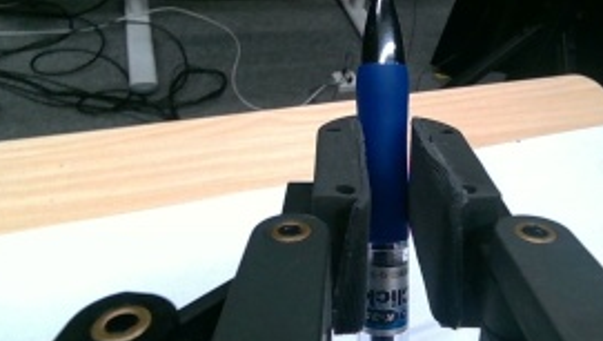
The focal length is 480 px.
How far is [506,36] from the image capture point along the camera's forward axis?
1.265 m

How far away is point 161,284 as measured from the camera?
279 mm

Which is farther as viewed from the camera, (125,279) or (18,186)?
(18,186)

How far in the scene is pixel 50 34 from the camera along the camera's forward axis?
4.938 feet

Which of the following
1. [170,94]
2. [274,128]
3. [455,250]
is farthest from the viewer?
[170,94]

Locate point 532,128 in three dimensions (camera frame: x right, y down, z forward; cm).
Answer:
(21.9, -4.0, 43.6)

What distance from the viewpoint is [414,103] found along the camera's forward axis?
1.445 ft

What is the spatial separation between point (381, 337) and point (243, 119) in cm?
31.2

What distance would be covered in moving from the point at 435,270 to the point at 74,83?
145.9 cm

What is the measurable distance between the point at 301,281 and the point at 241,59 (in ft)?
4.913

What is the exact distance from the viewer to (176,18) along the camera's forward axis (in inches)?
63.32

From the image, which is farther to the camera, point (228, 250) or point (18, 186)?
point (18, 186)

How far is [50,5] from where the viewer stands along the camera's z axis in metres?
1.590

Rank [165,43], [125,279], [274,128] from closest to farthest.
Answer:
[125,279], [274,128], [165,43]

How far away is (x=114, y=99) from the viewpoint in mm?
1334

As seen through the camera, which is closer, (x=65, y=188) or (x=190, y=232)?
(x=190, y=232)

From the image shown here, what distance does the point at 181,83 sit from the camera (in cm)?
140.2

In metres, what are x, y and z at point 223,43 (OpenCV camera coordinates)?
(-0.241, -0.400, 1.546)

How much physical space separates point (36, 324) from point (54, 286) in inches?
0.82

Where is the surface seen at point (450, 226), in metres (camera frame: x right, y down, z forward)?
(0.025, 0.009, 0.079)

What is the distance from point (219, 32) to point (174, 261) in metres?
1.405

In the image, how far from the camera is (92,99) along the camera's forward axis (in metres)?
1.338

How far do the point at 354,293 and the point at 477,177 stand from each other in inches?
1.15
